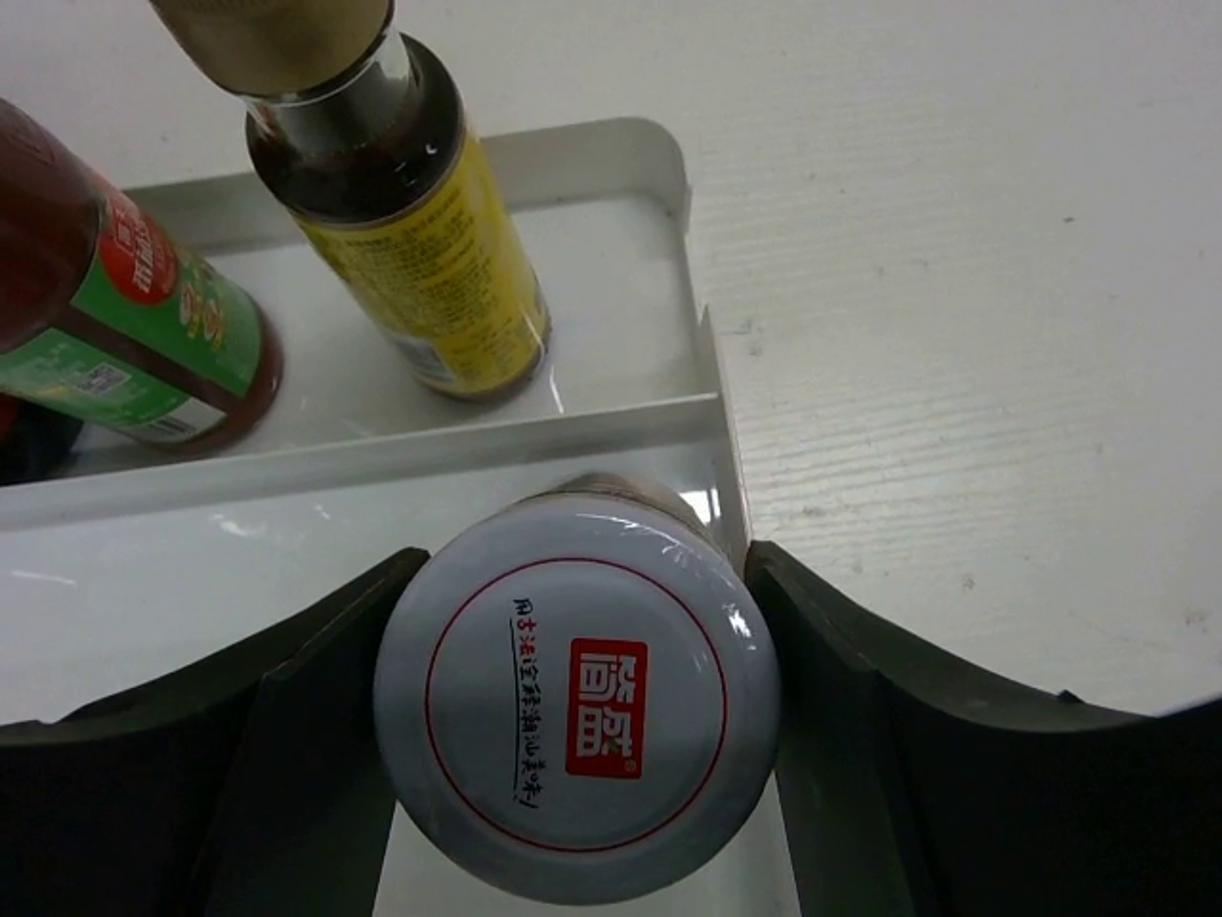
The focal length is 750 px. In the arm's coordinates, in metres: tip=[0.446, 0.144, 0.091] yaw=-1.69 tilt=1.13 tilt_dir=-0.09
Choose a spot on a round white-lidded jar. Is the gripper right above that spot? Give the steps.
Round white-lidded jar: at (577, 713)
Spot straight below the gripper: (588, 562)
Error right in the image ≈ 0.003 m
Error up in the image ≈ -0.025 m
Image right, in the arm's axes = (cos(yaw), sin(yaw)) = (cos(-1.69), sin(-1.69)) = (-0.119, -0.993)
Image up, in the arm's axes = (-sin(yaw), cos(yaw)) = (0.993, -0.119)
Move = error right × image right + error up × image up = 0.003 × (-0.119, -0.993) + (-0.025) × (0.993, -0.119) = (-0.025, 0.000) m
Goal = tip + move = (0.446, 0.144) + (-0.025, 0.000) = (0.421, 0.144) m
Length of the move = √((-0.025)² + 0.000²) = 0.025 m
Lined up (within 0.02 m)? 0.025 ≥ 0.02, so no
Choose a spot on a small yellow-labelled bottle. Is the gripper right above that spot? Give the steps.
Small yellow-labelled bottle: at (411, 218)
Spot straight below the gripper: (588, 562)
Error right in the image ≈ -0.027 m
Error up in the image ≈ 0.055 m
Image right, in the arm's axes = (cos(yaw), sin(yaw)) = (cos(-1.69), sin(-1.69)) = (-0.119, -0.993)
Image up, in the arm's axes = (-sin(yaw), cos(yaw)) = (0.993, -0.119)
Move = error right × image right + error up × image up = -0.027 × (-0.119, -0.993) + 0.055 × (0.993, -0.119) = (0.058, 0.020) m
Goal = tip + move = (0.446, 0.144) + (0.058, 0.020) = (0.504, 0.164) m
Length of the move = √(0.058² + 0.020²) = 0.061 m
Lined up (within 0.02 m)? 0.061 ≥ 0.02, so no
